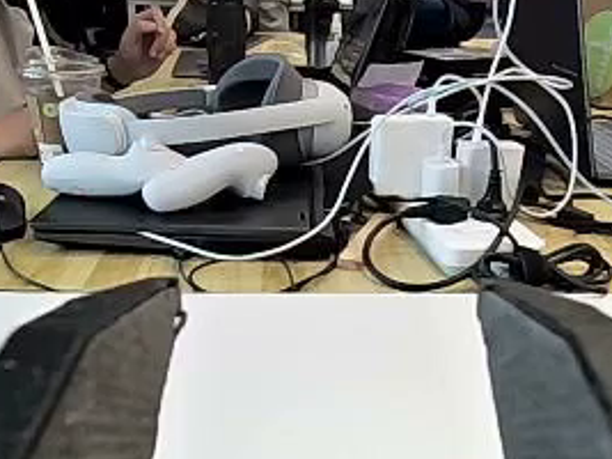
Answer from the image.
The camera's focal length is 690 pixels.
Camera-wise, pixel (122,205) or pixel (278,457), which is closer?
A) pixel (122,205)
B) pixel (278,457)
B
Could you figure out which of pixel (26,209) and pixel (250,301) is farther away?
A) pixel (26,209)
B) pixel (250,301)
A
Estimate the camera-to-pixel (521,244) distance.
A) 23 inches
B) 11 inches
A
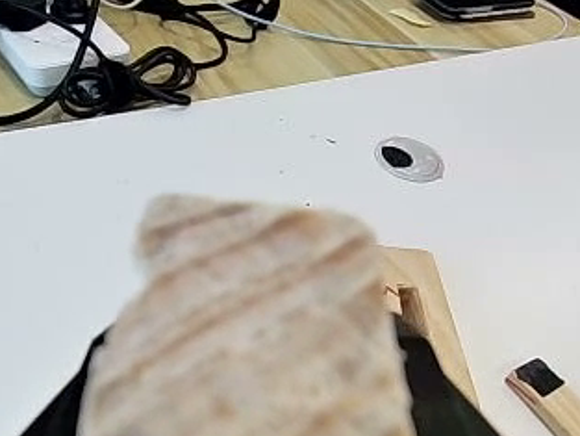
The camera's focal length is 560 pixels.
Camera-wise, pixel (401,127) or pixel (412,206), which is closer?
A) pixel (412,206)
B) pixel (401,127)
A
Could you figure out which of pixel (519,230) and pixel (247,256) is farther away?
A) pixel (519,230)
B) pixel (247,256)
A
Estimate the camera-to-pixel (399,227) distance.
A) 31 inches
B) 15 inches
B
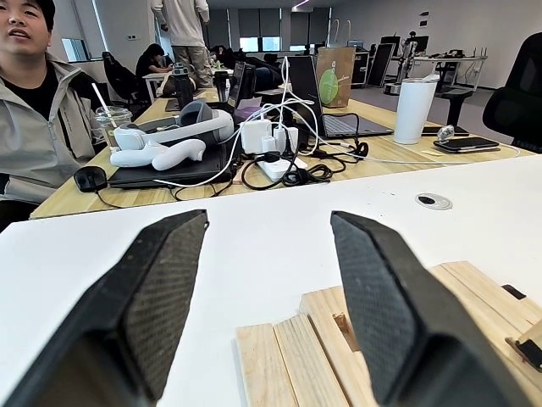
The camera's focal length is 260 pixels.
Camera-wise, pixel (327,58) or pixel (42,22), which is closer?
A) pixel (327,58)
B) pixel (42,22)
B
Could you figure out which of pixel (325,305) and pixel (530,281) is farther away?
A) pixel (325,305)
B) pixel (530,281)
B
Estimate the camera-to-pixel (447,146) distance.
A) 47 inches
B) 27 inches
B
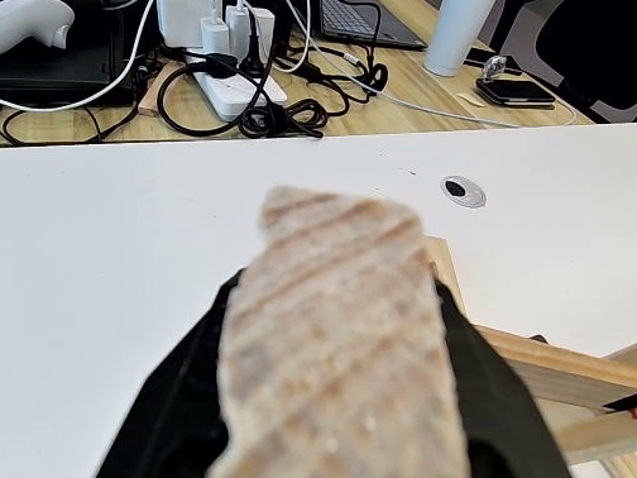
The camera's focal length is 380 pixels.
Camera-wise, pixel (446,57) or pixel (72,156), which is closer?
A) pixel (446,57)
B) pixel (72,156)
B
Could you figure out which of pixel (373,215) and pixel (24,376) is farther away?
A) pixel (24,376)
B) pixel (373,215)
A
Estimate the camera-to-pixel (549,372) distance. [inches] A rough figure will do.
5 inches.
